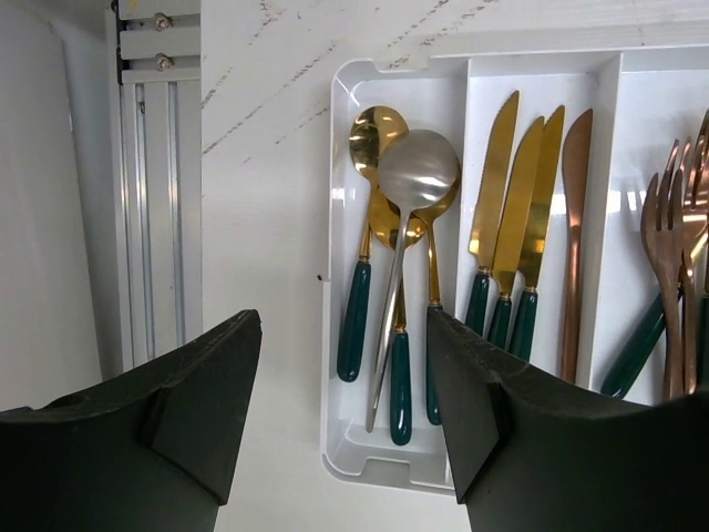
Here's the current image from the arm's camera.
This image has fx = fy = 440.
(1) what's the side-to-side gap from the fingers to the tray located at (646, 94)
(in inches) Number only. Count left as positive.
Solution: -7.0
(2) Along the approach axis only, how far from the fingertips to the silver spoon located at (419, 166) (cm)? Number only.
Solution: 13.1
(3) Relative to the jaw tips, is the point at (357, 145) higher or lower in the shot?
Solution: higher
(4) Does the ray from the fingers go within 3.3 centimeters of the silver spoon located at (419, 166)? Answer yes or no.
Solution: no
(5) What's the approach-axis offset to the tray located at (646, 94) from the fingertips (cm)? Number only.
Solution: 16.2
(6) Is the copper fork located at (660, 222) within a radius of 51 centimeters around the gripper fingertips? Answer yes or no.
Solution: yes
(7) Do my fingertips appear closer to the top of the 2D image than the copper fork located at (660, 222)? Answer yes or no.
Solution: no
